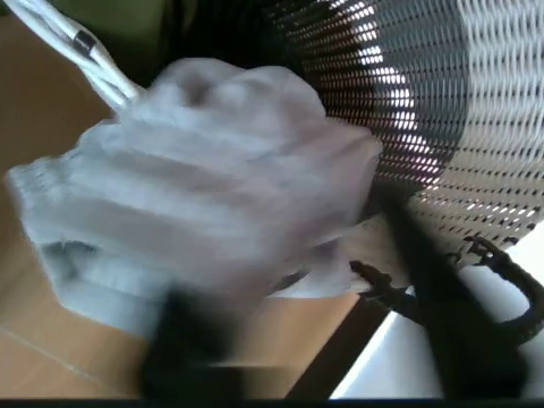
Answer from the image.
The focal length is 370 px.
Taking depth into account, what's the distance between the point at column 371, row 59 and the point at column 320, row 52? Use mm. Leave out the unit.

86

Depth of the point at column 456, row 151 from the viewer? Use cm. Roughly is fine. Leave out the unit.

49

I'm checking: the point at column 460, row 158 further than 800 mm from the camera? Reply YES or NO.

NO

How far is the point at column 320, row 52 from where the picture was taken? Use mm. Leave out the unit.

588

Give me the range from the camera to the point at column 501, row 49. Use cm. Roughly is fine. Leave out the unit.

42

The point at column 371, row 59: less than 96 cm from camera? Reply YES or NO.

YES

